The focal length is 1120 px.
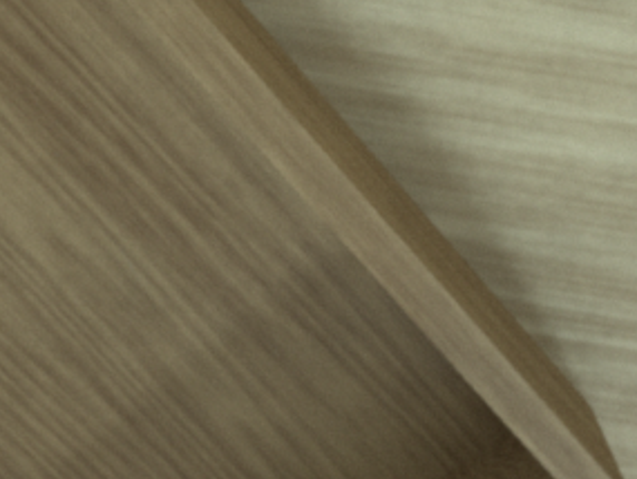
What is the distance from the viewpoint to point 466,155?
20.9 centimetres

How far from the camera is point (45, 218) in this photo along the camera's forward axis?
20.9 cm

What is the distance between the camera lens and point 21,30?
19.4cm

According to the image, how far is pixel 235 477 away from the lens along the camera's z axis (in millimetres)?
234

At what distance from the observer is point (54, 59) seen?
196 mm

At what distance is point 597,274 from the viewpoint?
22.0cm

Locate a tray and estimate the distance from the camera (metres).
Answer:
(1, 209), 0.208 metres

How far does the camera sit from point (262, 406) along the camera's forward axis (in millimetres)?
227

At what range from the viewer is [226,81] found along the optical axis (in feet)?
0.555
